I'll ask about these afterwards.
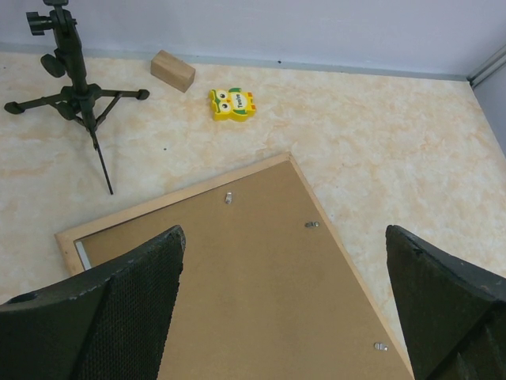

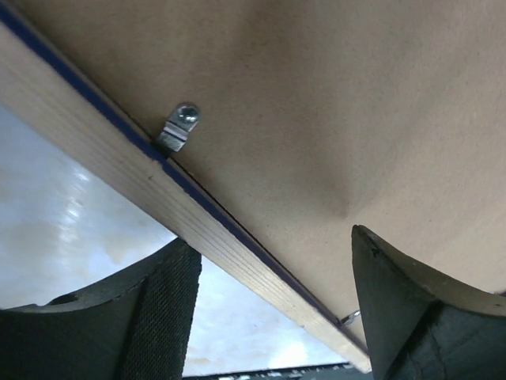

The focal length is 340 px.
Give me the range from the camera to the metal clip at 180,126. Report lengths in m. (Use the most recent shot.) 0.11 meters
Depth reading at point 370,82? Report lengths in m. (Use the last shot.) 0.11 meters
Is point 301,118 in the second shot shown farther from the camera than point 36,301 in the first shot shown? Yes
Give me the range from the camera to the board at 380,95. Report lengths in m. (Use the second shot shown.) 0.12 meters
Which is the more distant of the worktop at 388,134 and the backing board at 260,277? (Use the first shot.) The worktop
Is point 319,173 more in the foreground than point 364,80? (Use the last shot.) No
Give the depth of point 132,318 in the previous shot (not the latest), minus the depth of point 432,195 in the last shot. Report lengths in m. -0.06 meters
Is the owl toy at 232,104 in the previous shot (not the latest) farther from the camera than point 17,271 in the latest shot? Yes
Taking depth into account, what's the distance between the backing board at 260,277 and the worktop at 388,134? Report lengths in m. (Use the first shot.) 0.39 meters
